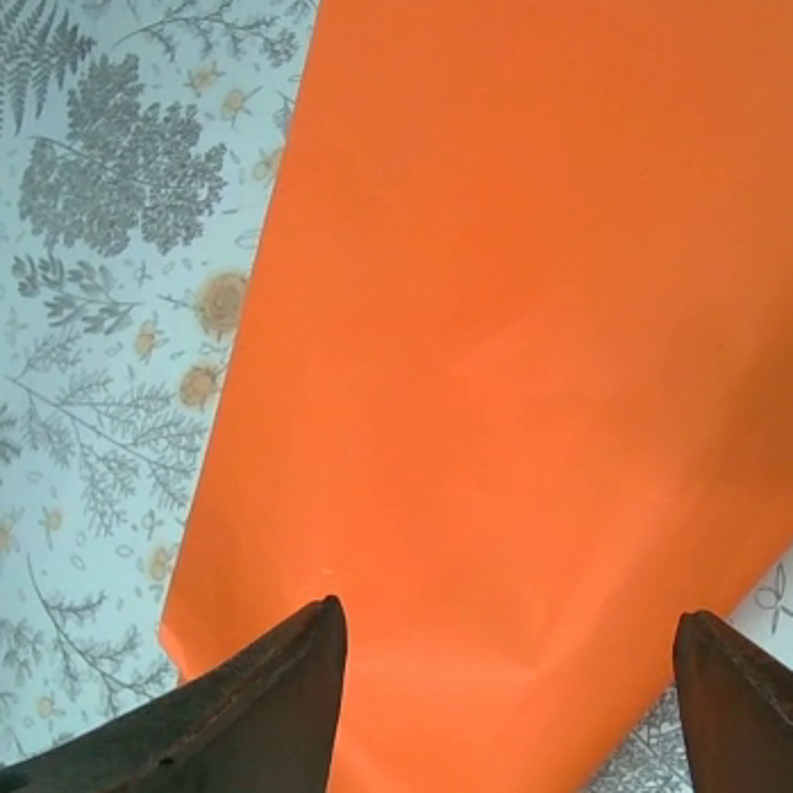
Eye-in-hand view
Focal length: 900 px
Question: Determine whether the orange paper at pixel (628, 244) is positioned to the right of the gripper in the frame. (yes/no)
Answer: yes

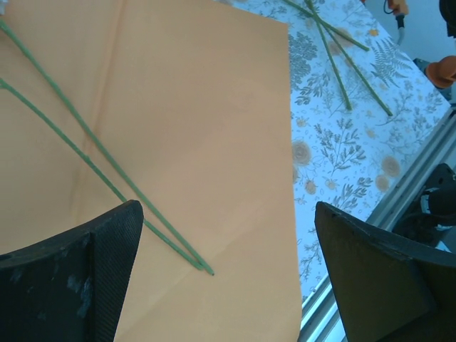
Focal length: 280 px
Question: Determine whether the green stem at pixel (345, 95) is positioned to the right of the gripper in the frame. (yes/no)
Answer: yes

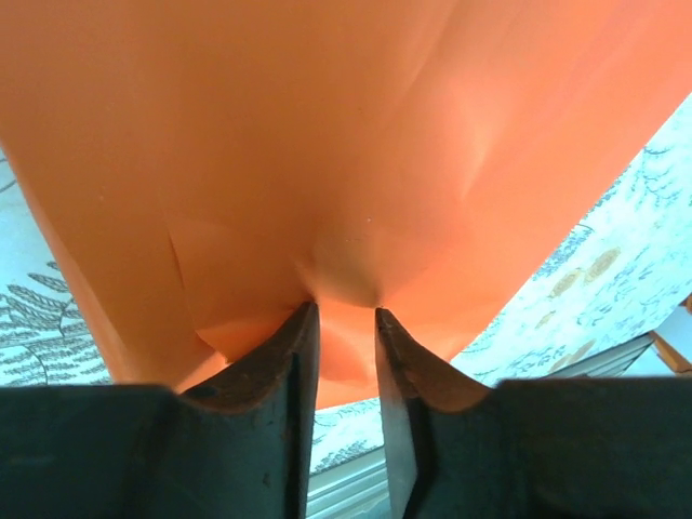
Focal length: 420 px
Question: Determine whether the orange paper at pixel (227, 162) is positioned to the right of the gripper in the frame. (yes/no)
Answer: no

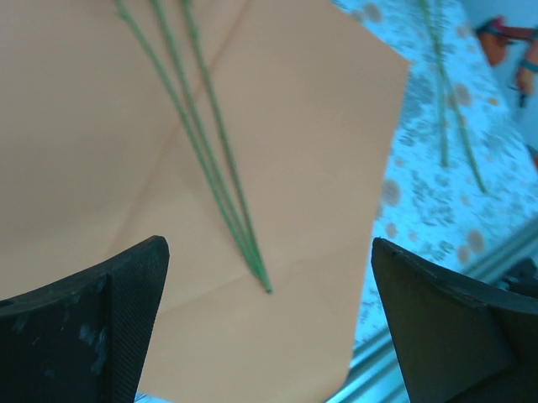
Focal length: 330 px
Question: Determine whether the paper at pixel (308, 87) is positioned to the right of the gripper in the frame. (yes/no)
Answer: yes

